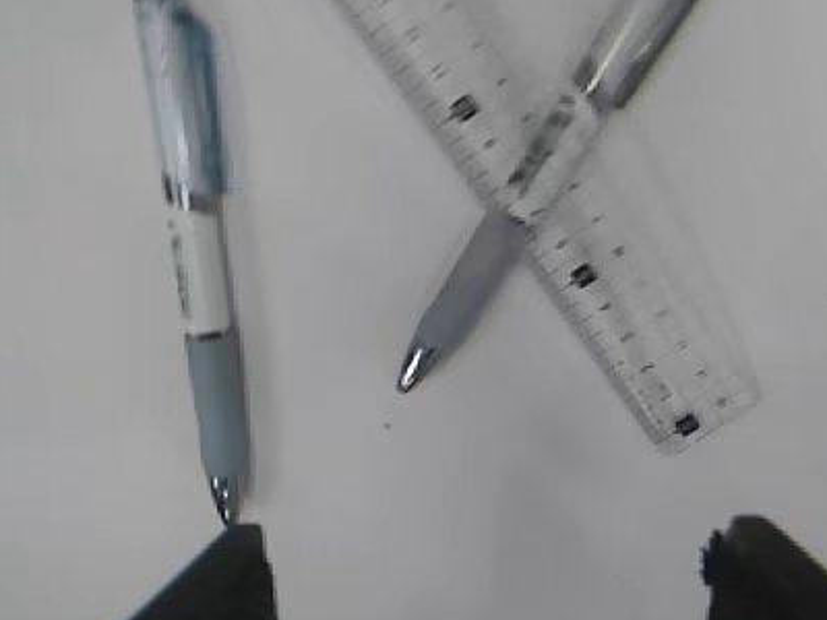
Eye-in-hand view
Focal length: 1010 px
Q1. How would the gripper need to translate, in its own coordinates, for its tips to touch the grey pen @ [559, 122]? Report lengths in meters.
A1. Should be 0.020 m to the right, 0.020 m up and 0.139 m forward.

